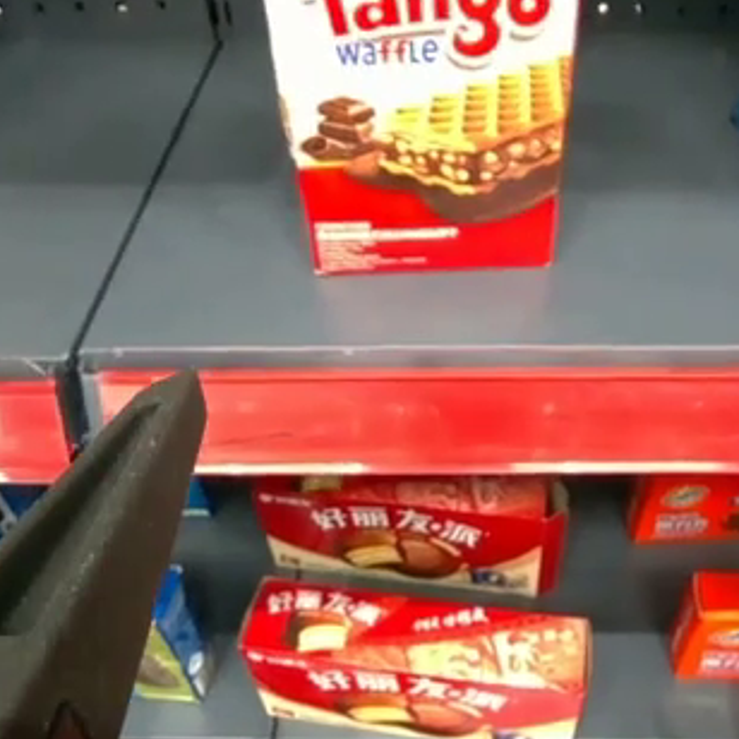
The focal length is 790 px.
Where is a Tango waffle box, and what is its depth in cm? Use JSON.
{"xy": [387, 663], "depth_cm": 52.3}
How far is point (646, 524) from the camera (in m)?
0.691
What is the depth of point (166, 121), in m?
0.402
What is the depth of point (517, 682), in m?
0.514
